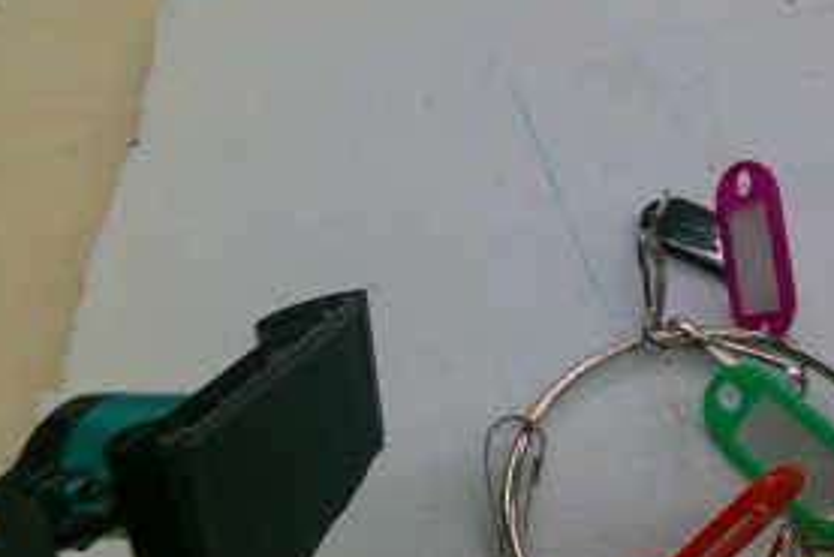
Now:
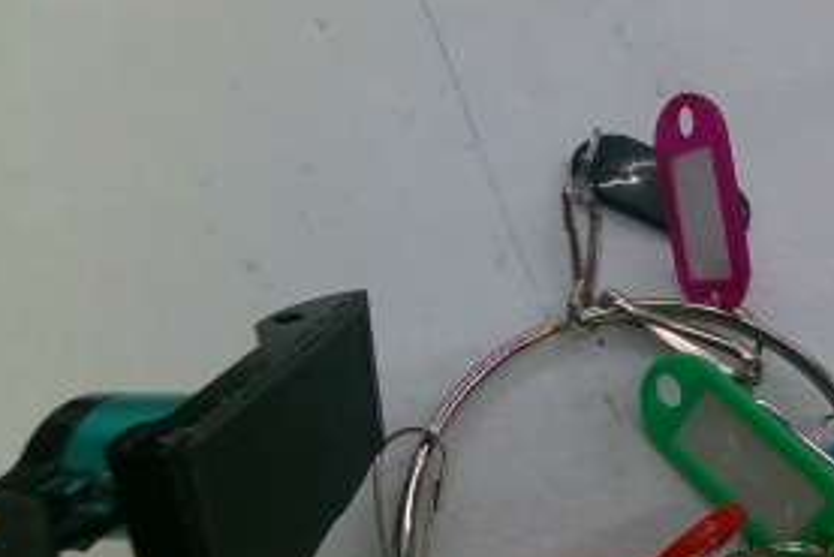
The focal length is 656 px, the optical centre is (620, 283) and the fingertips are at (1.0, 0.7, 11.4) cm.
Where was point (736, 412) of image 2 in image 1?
[788, 410]
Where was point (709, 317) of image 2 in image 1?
[760, 343]
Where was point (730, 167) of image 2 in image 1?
[781, 219]
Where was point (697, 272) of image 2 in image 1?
[748, 307]
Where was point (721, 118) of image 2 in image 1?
[773, 180]
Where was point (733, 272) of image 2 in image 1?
[781, 305]
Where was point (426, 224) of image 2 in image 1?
[518, 261]
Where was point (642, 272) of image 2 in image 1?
[702, 308]
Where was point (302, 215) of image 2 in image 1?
[414, 249]
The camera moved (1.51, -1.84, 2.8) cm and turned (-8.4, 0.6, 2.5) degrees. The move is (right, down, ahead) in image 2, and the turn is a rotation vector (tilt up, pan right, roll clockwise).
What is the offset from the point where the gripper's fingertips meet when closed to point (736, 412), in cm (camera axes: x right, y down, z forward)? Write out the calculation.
In image 1: (788, 410)
Lens distortion: small
Corrected for the turn = (788, 410) rotated by (8.4, -0.6, -2.5) degrees = (781, 305)
Parallax in y = 305 - 412 = -107 px
Pixels from centre = 305 - 283 = 22 px
Depth = (focal length * move down - pixels from centre * move ahead) / parallax = (656 * (-1.84) - 22 * 2.8) / (-107) = (-1207.04 - 61.6) / (-107) = -1268.64 / (-107) = 11.9 cm
Right of the camera = (x - centre x) * depth / focal length = (736 - 620) * 11.9 / 656 = 2.1 cm
Down from the camera = (y - centre y) * depth / focal length = (412 - 283) * 11.9 / 656 = 2.3 cm
From the fingertips = (right, down, depth) - fingertips = (2.1, 2.3, 11.9) - (1.0, 0.7, 11.4) = (1.1, 1.6, 0.5) cm
If I closed now, would that point be between the fingertips? maybe
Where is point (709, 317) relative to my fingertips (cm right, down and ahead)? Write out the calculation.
In image 1: (760, 343)
Lens distortion: small
Corrected for the turn = (760, 343) rotated by (8.4, -0.6, -2.5) degrees = (753, 241)
Parallax in y = 241 - 317 = -76 px
Pixels from centre = 241 - 283 = -42 px
Depth = (focal length * move down - pixels from centre * move ahead) / parallax = (656 * (-1.84) - (-42) * 2.8) / (-76) = (-1207.04 - (-117.6)) / (-76) = -1089.44 / (-76) = 14.3 cm
Right of the camera = (x - centre x) * depth / focal length = (709 - 620) * 14.3 / 656 = 1.9 cm
Down from the camera = (y - centre y) * depth / focal length = (317 - 283) * 14.3 / 656 = 0.7 cm
From the fingertips = (right, down, depth) - fingertips = (1.9, 0.7, 14.3) - (1.0, 0.7, 11.4) = (0.9, 0.0, 2.9) cm
If I closed now, would that point be between the fingertips? no
